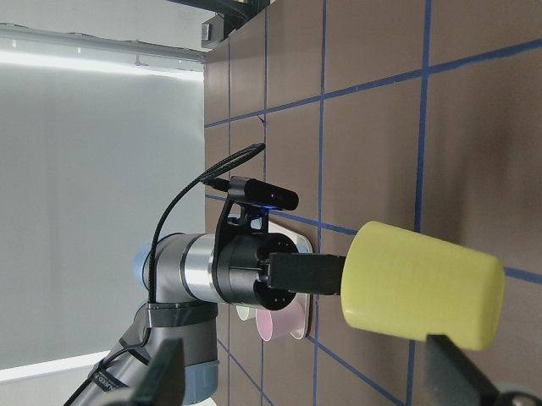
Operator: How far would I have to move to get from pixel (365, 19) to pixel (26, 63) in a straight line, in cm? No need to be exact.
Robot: 108 cm.
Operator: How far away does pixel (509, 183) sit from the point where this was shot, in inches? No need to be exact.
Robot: 17 in.
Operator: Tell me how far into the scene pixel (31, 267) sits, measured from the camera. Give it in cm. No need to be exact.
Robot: 130 cm.
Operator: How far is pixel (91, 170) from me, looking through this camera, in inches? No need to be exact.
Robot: 52 in.
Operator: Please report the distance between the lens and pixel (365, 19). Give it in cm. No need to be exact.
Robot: 62 cm.
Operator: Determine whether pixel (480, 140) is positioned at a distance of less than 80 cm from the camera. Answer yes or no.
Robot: Yes.
